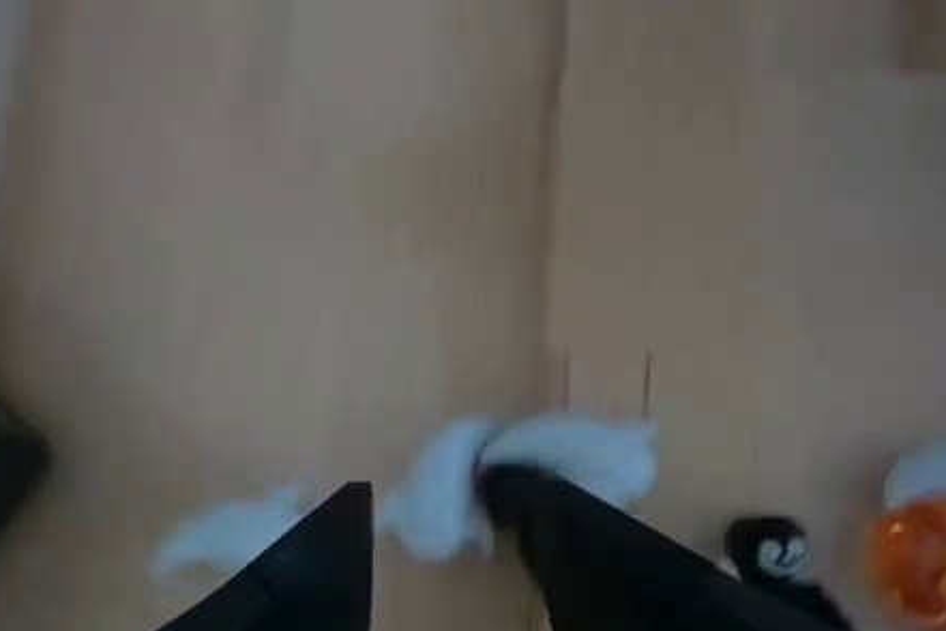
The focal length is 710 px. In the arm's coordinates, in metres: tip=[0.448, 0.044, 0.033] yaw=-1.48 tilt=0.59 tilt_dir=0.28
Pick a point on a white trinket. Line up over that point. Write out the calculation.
White trinket: at (447, 492)
Spot straight below the gripper: (458, 514)
Gap right in the picture ≈ -0.003 m
Gap up in the picture ≈ 0.004 m
Picture right, in the arm's axes = (cos(yaw), sin(yaw)) = (cos(-1.48), sin(-1.48)) = (0.091, -0.996)
Picture up, in the arm's axes = (-sin(yaw), cos(yaw)) = (0.996, 0.091)
Move = gap right * picture right + gap up * picture up = -0.003 * (0.091, -0.996) + 0.004 * (0.996, 0.091) = (0.004, 0.003) m
Goal = tip + move = (0.448, 0.044) + (0.004, 0.003) = (0.452, 0.047) m
Distance to move = sqrt(0.004^2 + 0.003^2) = 0.005 m
Lined up to begin with (within 0.02 m)? 0.005 < 0.02, so yes
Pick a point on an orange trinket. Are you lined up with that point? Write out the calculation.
Orange trinket: at (938, 563)
Spot straight below the gripper: (458, 514)
Gap right in the picture ≈ 0.087 m
Gap up in the picture ≈ -0.009 m
Picture right, in the arm's axes = (cos(yaw), sin(yaw)) = (cos(-1.48), sin(-1.48)) = (0.091, -0.996)
Picture up, in the arm's axes = (-sin(yaw), cos(yaw)) = (0.996, 0.091)
Move = gap right * picture right + gap up * picture up = 0.087 * (0.091, -0.996) + (-0.009) * (0.996, 0.091) = (-0.001, -0.087) m
Goal = tip + move = (0.448, 0.044) + (-0.001, -0.087) = (0.447, -0.043) m
Distance to move = sqrt((-0.001)^2 + (-0.087)^2) = 0.087 m
Lined up (within 0.02 m)? 0.087 >= 0.02, so no
